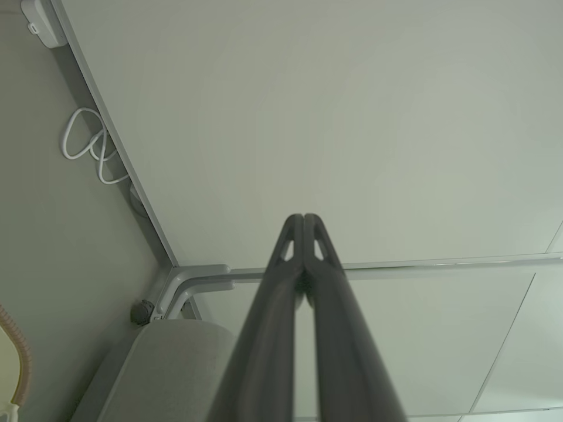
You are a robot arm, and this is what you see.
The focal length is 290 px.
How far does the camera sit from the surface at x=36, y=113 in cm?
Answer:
60.2cm
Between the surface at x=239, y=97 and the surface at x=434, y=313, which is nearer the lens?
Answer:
the surface at x=239, y=97
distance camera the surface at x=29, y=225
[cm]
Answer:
57.6cm
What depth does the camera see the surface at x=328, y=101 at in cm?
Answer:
62.7cm
